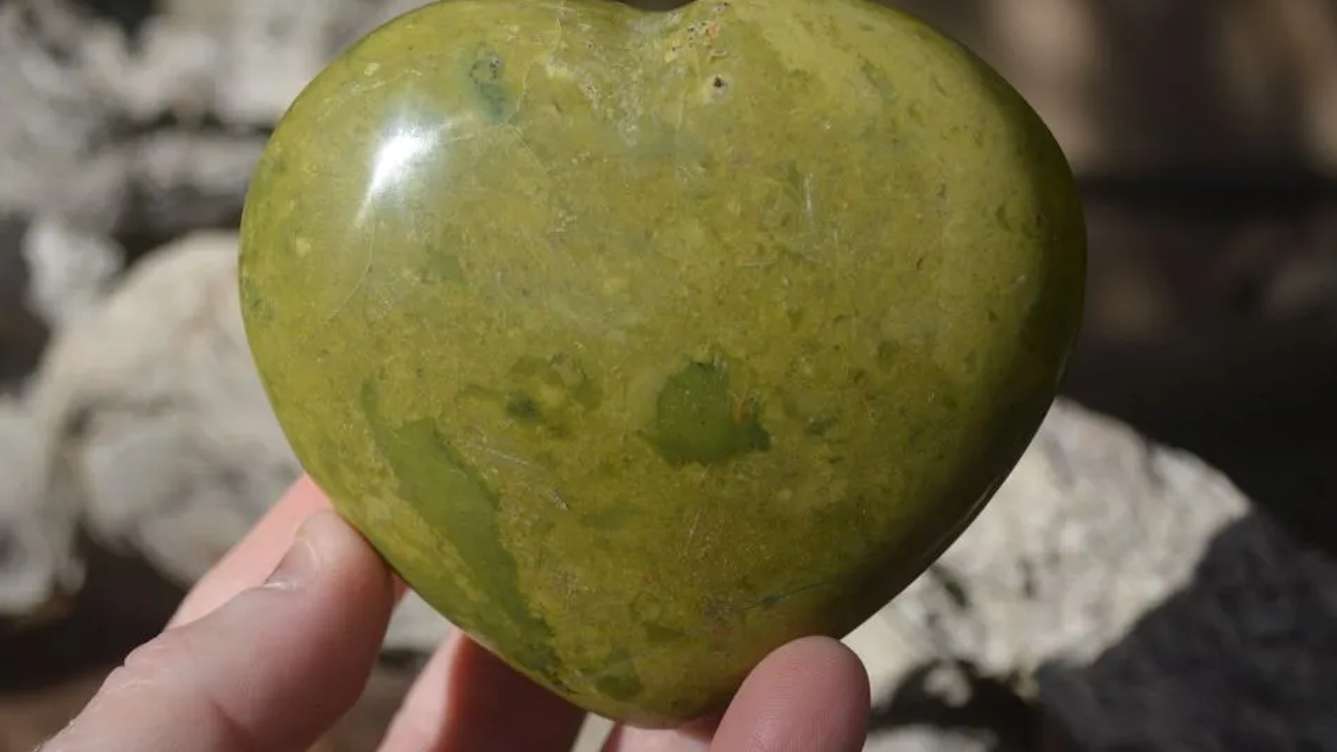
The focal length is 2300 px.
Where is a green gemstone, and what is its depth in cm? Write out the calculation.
Position in the image: (658, 317)
Opposite edges: (246, 329), (1082, 301)
Span in pixels = √((1082 - 246)² + (329 - 301)²) = 836 px
Real span ≈ 9.8 cm
Distance = focal length × real span / span in pixels = 2300 × 9.8 / 836 = 27.0 cm
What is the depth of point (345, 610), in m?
0.29
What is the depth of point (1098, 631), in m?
0.36
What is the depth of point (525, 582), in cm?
27.7
